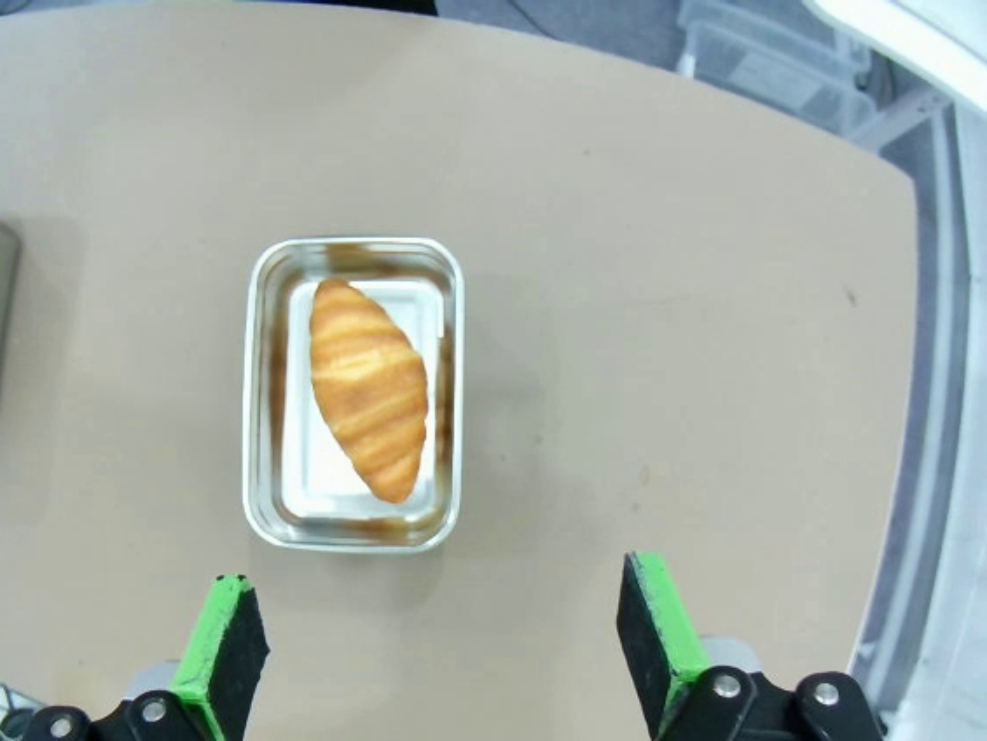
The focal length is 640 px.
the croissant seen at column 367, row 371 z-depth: 36.6cm.
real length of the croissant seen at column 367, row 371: 11.7cm.
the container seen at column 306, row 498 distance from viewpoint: 41.6cm.
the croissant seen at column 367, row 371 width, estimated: 6.7cm.
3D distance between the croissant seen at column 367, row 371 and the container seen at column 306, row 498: 10.5cm.
